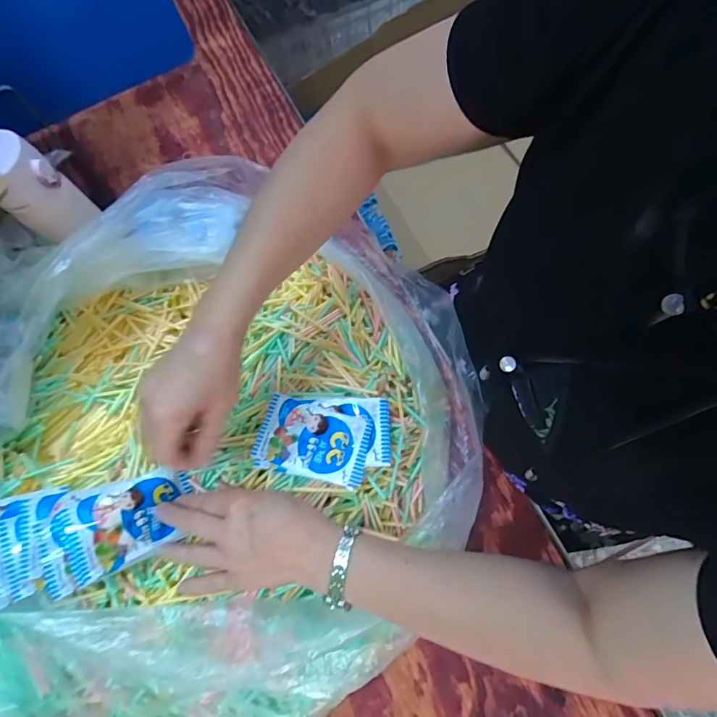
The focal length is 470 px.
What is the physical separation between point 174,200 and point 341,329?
0.756ft

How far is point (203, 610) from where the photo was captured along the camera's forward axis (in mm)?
385

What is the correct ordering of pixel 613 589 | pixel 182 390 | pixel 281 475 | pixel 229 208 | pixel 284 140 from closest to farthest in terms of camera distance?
1. pixel 613 589
2. pixel 182 390
3. pixel 281 475
4. pixel 229 208
5. pixel 284 140

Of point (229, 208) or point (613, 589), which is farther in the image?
point (229, 208)

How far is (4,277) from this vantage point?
0.474 meters

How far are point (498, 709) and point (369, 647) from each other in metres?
0.155

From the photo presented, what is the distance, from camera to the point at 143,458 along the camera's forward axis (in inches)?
17.77

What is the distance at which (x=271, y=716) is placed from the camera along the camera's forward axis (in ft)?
1.344

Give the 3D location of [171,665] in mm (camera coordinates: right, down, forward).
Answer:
(-150, 247, 374)

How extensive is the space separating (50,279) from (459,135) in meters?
0.387

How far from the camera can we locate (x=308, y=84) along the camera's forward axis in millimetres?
887

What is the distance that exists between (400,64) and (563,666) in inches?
16.62

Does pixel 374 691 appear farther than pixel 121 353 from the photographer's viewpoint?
No

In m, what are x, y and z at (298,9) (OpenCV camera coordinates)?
(-0.124, -0.715, 0.955)

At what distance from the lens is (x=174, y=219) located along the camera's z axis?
49.2cm

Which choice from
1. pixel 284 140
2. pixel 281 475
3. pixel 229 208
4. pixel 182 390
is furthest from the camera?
pixel 284 140

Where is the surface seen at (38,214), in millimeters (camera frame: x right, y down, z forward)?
(-331, -149, 481)

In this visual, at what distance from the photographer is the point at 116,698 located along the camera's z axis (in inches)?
15.51

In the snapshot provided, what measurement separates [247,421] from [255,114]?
0.443 meters

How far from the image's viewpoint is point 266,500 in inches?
15.14

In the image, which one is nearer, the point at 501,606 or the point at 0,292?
the point at 501,606

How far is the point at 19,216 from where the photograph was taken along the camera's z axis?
1.575 feet

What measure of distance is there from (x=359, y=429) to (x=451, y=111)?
11.30 inches
